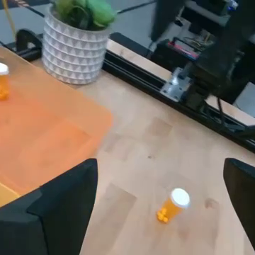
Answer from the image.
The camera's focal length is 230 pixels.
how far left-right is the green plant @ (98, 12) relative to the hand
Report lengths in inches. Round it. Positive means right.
-4
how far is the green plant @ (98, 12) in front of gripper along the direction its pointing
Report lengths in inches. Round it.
16
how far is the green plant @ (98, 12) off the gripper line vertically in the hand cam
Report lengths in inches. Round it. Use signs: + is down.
-5
